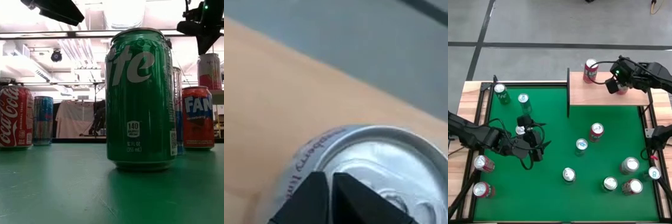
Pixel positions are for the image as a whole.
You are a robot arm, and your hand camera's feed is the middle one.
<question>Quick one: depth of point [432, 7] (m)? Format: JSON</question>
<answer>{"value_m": 1.73}</answer>
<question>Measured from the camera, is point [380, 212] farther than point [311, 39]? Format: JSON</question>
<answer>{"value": false}</answer>
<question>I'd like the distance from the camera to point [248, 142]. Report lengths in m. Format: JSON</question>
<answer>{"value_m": 0.23}</answer>
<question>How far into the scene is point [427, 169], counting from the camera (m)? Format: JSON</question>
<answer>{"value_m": 0.14}</answer>
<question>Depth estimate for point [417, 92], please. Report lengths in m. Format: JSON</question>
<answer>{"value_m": 1.55}</answer>
